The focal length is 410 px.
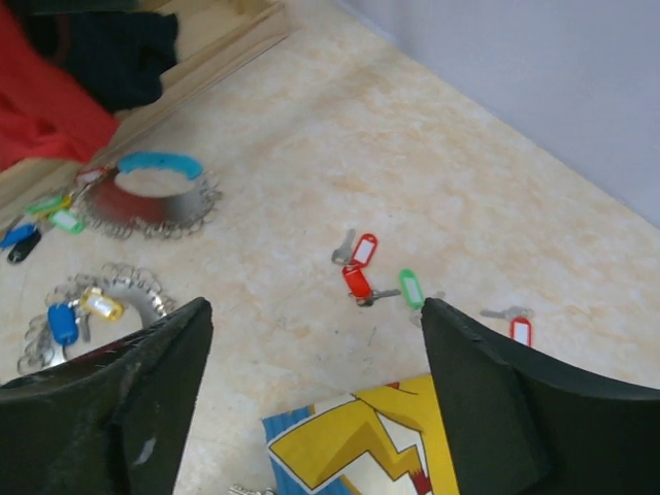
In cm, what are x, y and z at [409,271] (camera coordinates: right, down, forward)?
(9.5, 2.5, 48.0)

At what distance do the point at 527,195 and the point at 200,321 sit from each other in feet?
1.665

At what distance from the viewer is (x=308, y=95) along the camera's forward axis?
2.018 ft

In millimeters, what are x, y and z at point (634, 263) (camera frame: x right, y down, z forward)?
(371, 15, 486)

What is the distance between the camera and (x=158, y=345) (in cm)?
10.6

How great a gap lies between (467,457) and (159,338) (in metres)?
0.089

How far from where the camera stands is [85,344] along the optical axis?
441 mm

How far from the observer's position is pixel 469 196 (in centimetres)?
53.0

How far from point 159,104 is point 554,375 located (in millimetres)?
619

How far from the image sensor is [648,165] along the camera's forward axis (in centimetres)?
47.8

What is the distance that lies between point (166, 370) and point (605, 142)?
0.579 m

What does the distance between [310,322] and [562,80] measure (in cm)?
42.8

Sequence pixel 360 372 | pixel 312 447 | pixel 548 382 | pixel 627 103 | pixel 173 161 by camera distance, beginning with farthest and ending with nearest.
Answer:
pixel 173 161
pixel 627 103
pixel 360 372
pixel 312 447
pixel 548 382

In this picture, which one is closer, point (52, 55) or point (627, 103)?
point (52, 55)

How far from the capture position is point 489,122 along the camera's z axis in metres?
0.591

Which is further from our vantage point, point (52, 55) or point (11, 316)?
point (11, 316)

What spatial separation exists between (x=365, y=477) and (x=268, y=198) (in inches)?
13.33

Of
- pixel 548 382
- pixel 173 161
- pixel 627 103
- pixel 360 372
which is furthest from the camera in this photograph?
pixel 173 161

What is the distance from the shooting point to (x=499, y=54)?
0.542 meters

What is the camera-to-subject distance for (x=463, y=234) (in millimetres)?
504

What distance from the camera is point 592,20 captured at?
0.435m

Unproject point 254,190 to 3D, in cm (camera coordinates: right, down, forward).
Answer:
(-10.0, -8.0, 53.4)

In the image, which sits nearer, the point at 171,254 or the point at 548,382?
the point at 548,382
